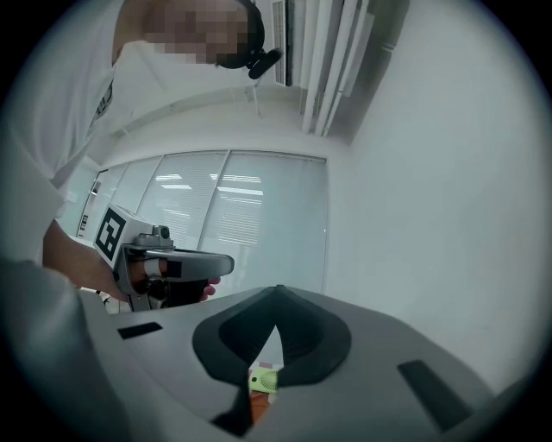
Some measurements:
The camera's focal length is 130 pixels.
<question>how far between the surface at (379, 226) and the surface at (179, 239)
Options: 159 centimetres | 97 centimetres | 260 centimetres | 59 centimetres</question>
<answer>159 centimetres</answer>
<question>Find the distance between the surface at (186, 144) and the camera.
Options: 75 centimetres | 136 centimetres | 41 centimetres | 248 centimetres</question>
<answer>136 centimetres</answer>
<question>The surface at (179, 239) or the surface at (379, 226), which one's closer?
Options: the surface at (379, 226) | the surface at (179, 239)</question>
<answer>the surface at (379, 226)</answer>
